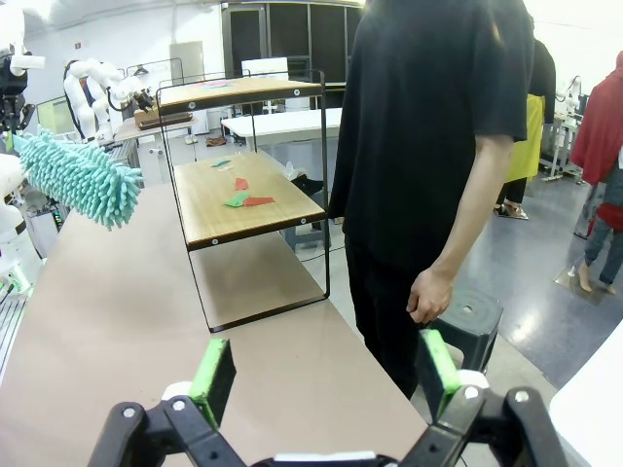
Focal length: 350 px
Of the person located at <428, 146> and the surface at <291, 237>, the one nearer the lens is the person located at <428, 146>.
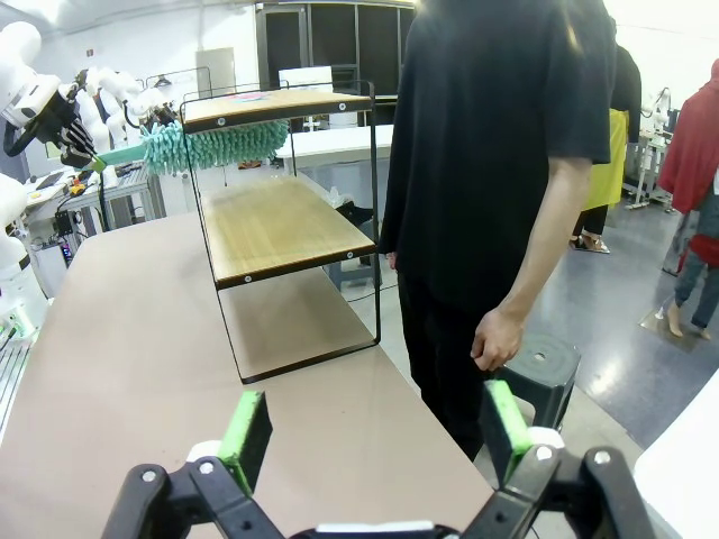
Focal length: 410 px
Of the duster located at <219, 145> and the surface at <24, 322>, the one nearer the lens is the duster located at <219, 145>.
